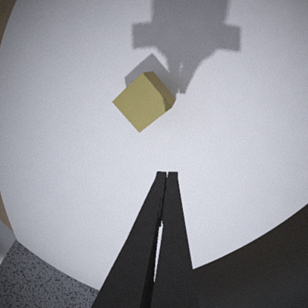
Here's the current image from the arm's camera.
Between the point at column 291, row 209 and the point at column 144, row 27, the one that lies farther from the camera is the point at column 291, row 209.
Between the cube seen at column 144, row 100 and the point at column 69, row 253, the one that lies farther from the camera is the point at column 69, row 253.
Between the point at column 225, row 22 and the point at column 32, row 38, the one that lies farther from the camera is the point at column 32, row 38.
